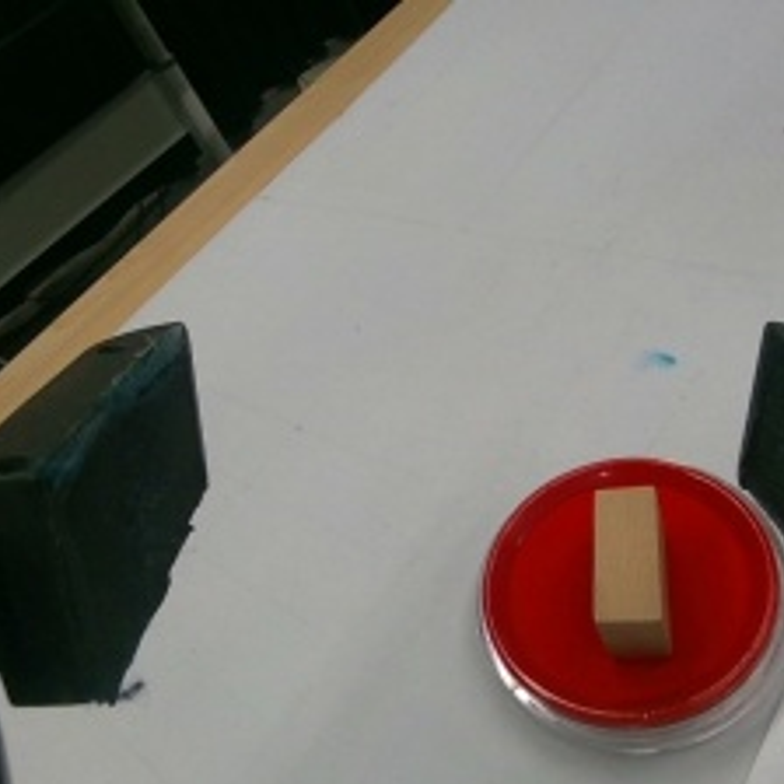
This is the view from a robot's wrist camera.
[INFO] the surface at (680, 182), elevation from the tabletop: 0in
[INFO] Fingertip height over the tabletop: 5in
